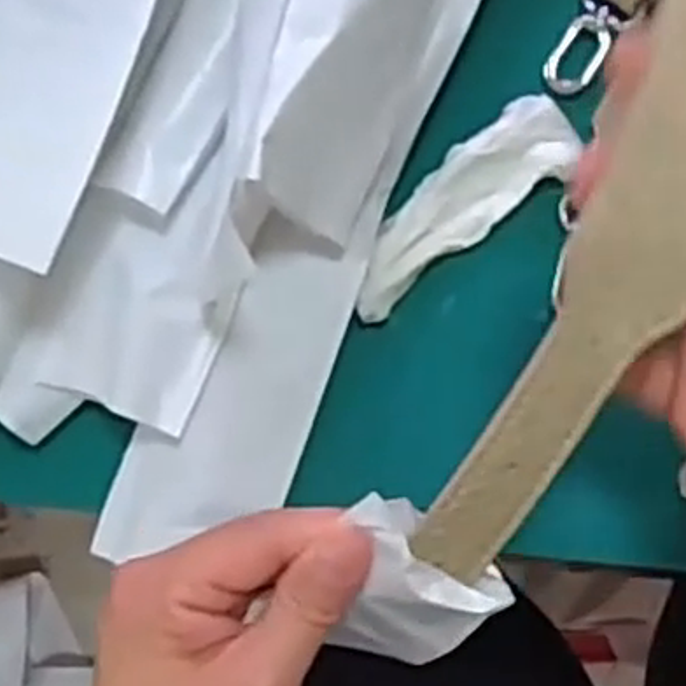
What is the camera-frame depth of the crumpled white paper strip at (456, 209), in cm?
40.4
